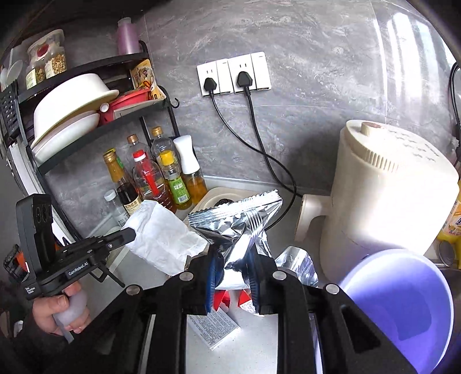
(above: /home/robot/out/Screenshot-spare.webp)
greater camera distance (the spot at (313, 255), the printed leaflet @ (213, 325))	the spot at (313, 255)
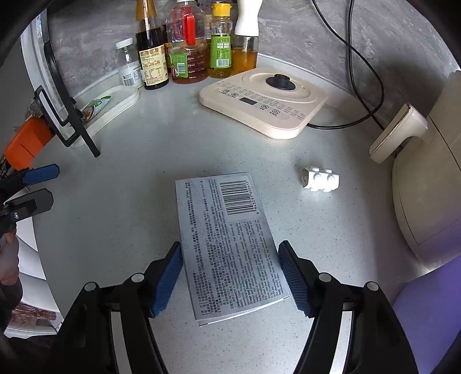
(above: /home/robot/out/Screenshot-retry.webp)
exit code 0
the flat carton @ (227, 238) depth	0.12 m
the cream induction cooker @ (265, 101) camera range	0.24 m
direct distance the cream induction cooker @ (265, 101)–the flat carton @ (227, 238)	0.22 m
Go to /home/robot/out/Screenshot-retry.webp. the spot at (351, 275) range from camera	0.14 m
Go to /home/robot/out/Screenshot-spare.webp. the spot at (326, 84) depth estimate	0.26 m
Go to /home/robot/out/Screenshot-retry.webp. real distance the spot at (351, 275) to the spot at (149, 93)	0.45 m
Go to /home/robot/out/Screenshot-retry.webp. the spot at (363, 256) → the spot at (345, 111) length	0.30 m
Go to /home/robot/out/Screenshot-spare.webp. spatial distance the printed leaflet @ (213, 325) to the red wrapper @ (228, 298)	0.06 m
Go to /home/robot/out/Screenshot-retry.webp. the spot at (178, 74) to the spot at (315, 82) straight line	0.29 m
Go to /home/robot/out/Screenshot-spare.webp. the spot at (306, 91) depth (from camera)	0.29 m
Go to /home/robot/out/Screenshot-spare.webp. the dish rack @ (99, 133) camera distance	0.28 m
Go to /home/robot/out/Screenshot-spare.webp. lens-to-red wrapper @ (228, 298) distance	0.28 m
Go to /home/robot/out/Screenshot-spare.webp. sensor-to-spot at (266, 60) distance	0.29 m
